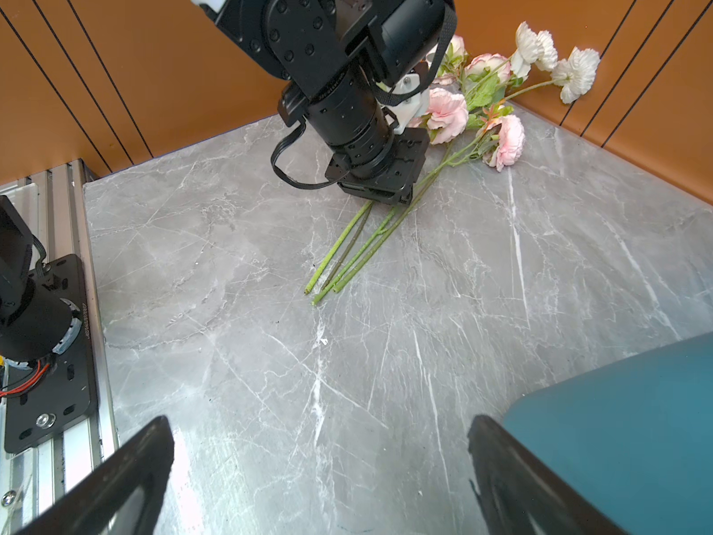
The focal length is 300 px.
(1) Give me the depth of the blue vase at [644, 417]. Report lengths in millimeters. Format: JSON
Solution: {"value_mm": 153}
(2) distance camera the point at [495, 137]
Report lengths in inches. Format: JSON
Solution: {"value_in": 17.3}
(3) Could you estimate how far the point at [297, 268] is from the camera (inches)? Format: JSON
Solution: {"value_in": 13.8}
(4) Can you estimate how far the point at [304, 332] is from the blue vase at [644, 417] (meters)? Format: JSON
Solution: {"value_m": 0.239}
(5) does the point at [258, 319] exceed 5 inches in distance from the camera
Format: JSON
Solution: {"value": true}
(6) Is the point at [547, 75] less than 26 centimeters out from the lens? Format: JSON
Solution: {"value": false}
